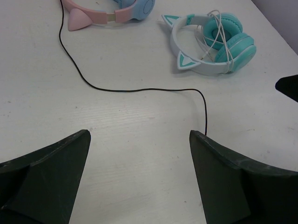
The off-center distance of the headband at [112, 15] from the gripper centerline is 0.067 metres left.
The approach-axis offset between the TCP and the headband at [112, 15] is 0.317 metres.
